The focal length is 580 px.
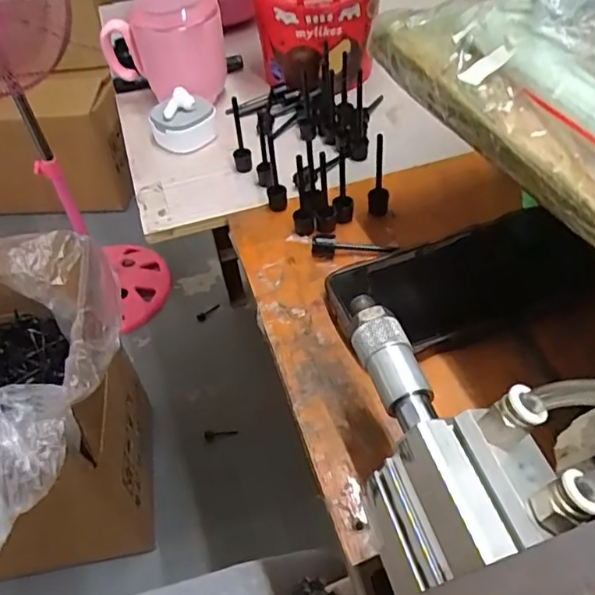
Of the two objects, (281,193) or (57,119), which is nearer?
(281,193)

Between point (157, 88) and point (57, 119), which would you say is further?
point (57, 119)

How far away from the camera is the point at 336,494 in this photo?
11.28 inches

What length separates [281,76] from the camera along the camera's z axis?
0.541 m

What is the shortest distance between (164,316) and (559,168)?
3.852 feet

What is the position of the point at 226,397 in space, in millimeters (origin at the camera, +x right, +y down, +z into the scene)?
(-153, 215, 1232)

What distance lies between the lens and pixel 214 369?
4.166 feet

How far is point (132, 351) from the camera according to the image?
1291 millimetres

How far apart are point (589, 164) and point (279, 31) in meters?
0.362

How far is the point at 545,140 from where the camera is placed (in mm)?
246

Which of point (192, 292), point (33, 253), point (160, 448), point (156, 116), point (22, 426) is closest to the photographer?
point (156, 116)

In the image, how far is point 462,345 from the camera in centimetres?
33.4

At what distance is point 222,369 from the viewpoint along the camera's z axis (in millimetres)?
1268

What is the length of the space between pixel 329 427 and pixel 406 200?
19.5 cm

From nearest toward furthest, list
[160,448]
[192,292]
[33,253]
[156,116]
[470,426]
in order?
[470,426], [156,116], [33,253], [160,448], [192,292]

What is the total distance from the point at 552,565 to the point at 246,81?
0.524m

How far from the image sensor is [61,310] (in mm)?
859

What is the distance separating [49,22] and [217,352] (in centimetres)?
70.9

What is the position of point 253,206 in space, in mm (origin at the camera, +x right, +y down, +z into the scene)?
(-35, -72, 453)

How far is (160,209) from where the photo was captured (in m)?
0.455

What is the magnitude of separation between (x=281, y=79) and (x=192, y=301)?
0.864 metres

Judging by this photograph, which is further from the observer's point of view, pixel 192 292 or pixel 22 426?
pixel 192 292

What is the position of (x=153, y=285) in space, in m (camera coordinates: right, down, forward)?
(-0.346, -0.030, 1.367)
